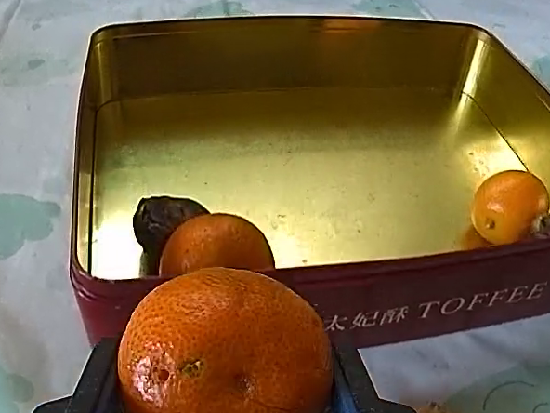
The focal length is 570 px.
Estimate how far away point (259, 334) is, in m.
0.098
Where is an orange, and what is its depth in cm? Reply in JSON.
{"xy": [222, 353], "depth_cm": 9.6}
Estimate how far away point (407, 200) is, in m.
0.272
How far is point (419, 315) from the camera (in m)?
0.201
